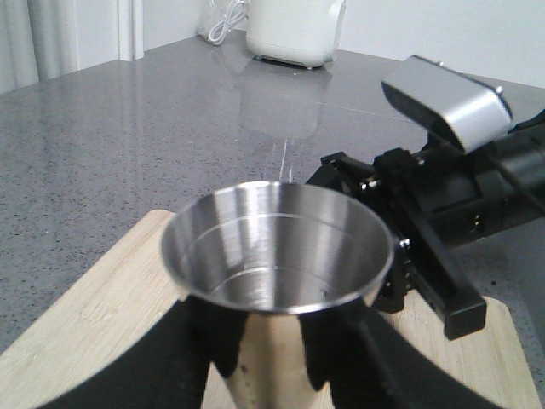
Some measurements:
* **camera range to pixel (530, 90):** 1.092 m
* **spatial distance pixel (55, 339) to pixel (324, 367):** 0.190 m
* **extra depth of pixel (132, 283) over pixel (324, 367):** 0.180 m
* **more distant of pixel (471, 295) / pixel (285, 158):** pixel (285, 158)
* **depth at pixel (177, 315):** 0.089 m
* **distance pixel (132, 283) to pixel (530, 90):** 1.158 m
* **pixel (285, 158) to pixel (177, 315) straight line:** 0.431 m
